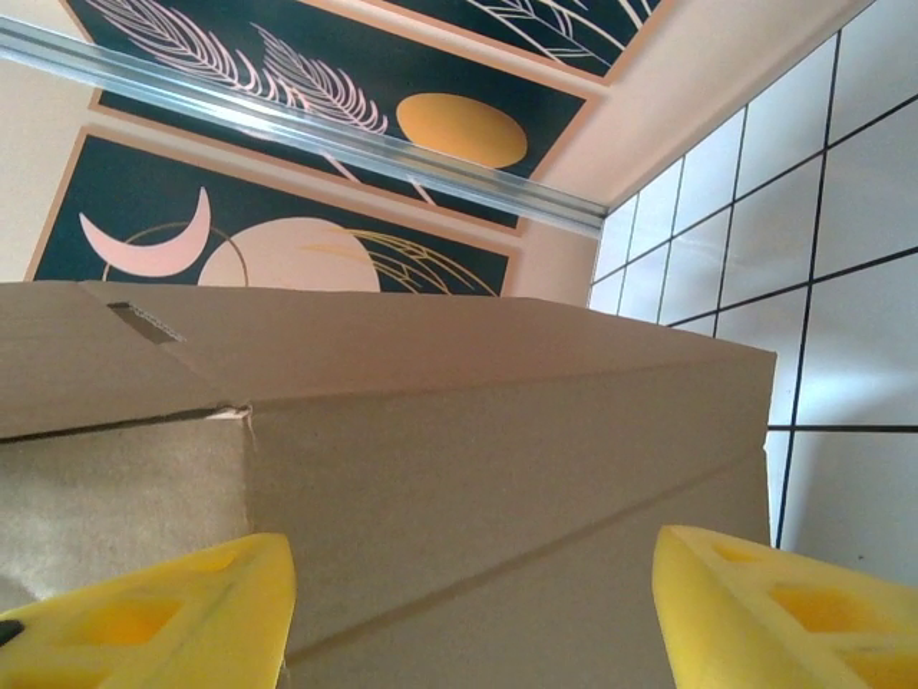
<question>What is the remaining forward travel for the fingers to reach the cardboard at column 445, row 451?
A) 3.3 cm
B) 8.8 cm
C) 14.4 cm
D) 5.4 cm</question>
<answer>D) 5.4 cm</answer>
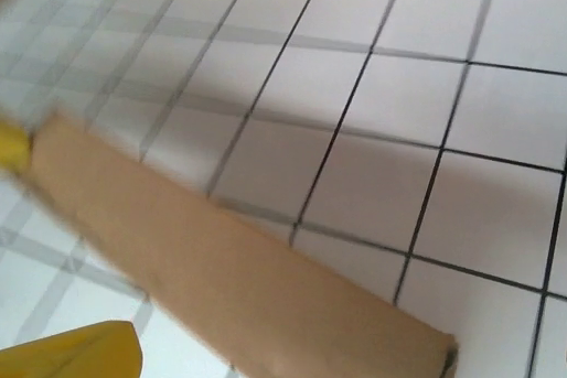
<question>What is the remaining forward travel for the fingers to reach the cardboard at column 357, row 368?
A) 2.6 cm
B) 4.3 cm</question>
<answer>B) 4.3 cm</answer>
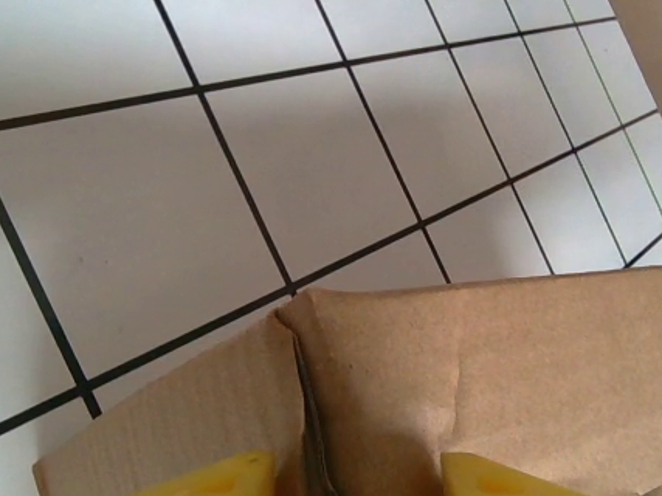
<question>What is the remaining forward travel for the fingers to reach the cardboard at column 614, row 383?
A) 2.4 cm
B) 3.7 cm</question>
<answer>B) 3.7 cm</answer>
